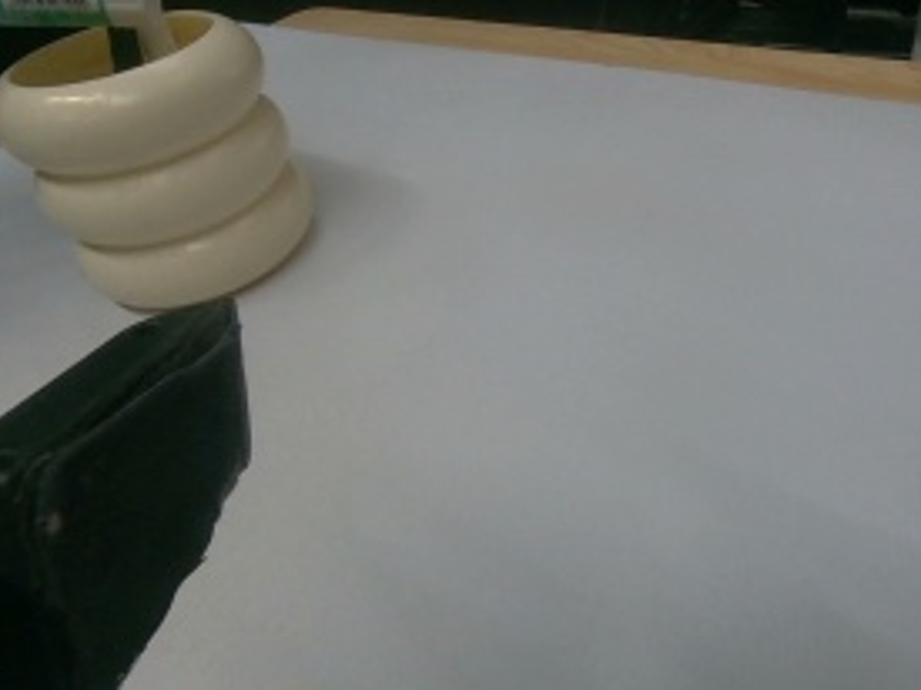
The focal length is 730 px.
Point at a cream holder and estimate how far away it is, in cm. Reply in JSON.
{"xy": [152, 142], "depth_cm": 26.1}
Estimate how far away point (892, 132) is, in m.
0.341
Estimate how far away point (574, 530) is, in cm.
20.2
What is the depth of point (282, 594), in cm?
19.9
